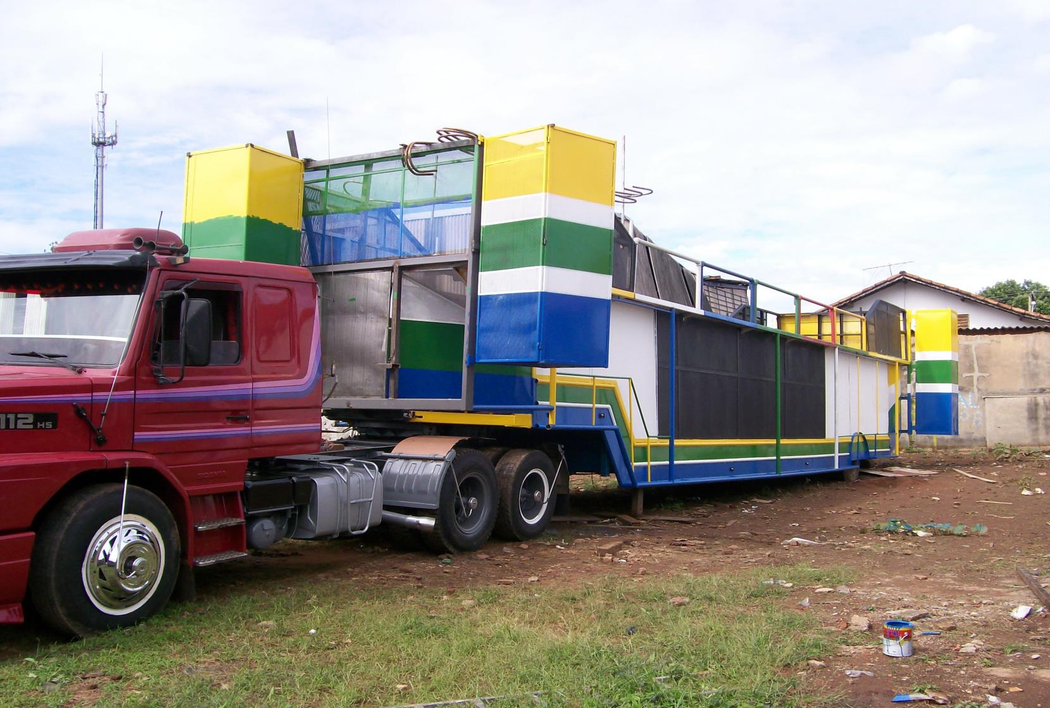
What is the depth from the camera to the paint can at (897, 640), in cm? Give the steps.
Edge pixels: (897, 619), (897, 657)
Physical span across the view: about 20.4 cm
Span in pixels = 657 - 619 = 38 px
Focal length: about 900 px
Depth = focal length * physical span / span in pixels = 900 * 20.4 / 38 = 483.2 cm
